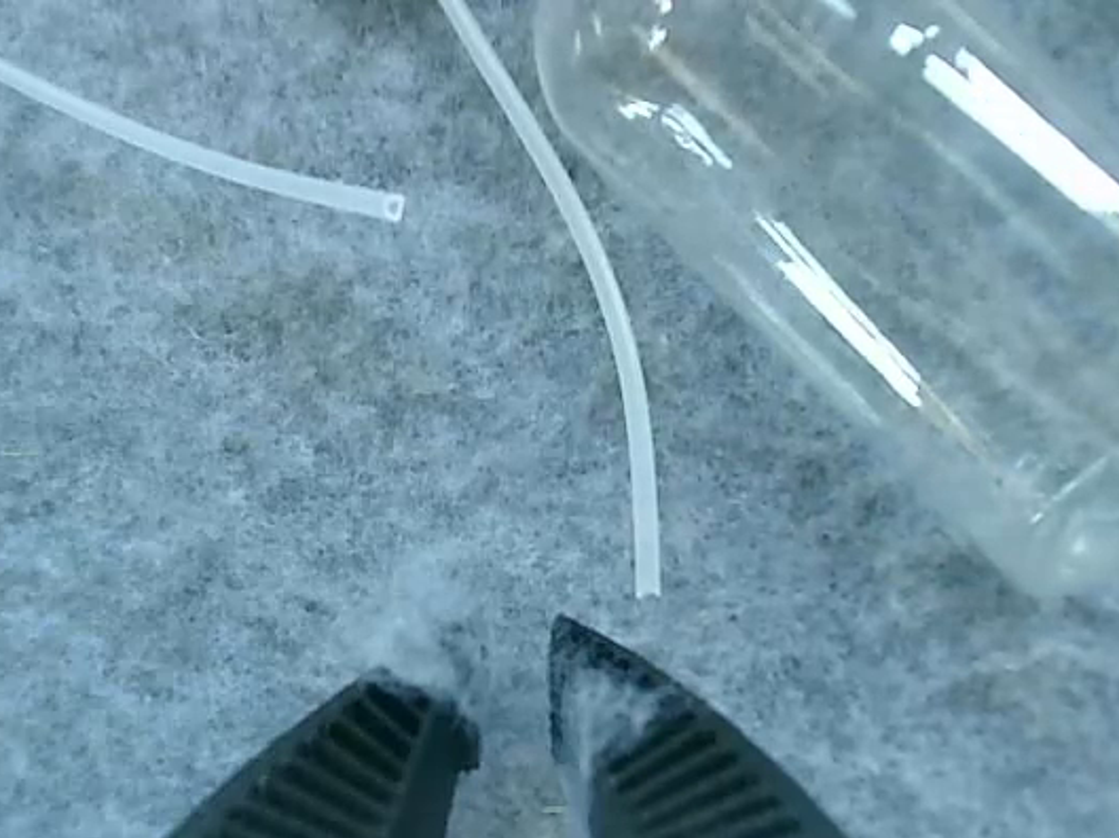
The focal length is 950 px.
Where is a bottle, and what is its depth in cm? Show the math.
Location: (872, 170)
Edge pixels: (787, 352), (1058, 79)
Apparent size = √((1058 - 787)² + (352 - 79)²) = 385 px
True size ≈ 5.1 cm
Depth = focal length · true size / apparent size = 950 · 5.1 / 385 = 12.6 cm
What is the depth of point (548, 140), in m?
0.13
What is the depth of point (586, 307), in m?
0.13
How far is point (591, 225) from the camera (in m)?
0.13
